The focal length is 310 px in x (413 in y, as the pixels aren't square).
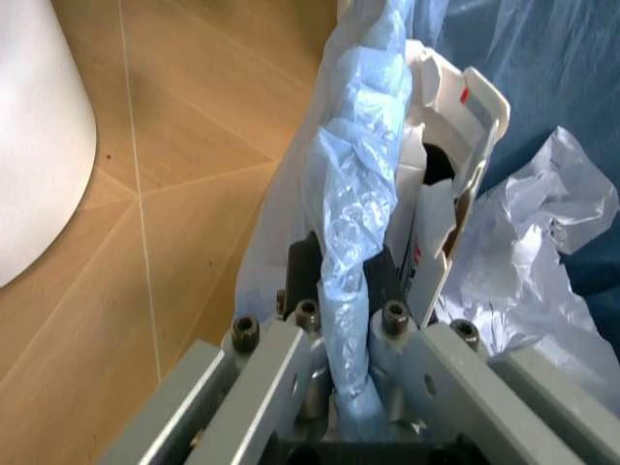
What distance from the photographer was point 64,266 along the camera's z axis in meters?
0.392

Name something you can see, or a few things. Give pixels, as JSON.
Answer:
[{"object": "trash bin", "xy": [353, 243]}]

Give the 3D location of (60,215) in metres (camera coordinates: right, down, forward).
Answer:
(-0.313, -0.018, 0.391)

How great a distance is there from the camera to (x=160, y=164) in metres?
0.467

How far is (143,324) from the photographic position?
0.383m

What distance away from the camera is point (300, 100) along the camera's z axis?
0.558m

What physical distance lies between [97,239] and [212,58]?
0.304 m

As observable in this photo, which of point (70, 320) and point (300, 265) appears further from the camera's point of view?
point (70, 320)

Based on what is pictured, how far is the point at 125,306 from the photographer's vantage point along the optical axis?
387 mm

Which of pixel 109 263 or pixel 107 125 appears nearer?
pixel 109 263

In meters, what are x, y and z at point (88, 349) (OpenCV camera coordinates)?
(-0.258, 0.100, 0.363)

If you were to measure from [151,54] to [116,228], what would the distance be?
0.258m

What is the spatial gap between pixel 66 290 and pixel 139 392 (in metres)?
0.137

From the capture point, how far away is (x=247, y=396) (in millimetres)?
69

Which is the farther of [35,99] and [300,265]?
[35,99]

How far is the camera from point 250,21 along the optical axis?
61.2cm

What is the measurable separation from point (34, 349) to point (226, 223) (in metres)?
0.244

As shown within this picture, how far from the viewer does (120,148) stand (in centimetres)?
46.5
